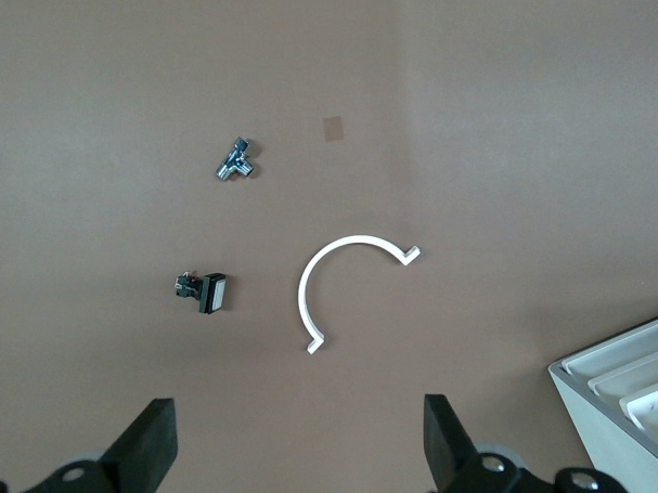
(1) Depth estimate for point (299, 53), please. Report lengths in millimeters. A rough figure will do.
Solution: 539
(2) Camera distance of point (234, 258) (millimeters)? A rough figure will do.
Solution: 570
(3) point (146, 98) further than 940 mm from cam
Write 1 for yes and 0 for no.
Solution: 0
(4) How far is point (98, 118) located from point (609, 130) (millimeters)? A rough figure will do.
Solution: 668
